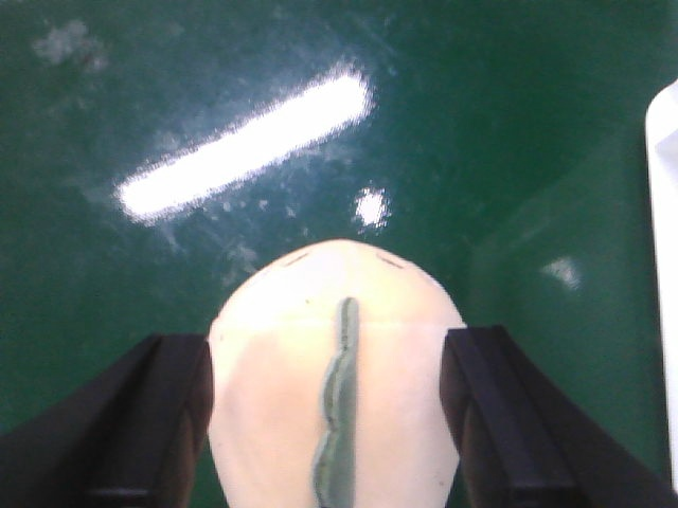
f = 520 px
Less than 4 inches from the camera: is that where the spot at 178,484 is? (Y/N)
Y

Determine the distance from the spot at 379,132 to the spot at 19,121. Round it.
6 inches

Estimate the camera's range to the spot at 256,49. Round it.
9 inches

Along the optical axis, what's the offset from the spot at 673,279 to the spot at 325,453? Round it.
-3 inches

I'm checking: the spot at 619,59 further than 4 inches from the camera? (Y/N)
Y

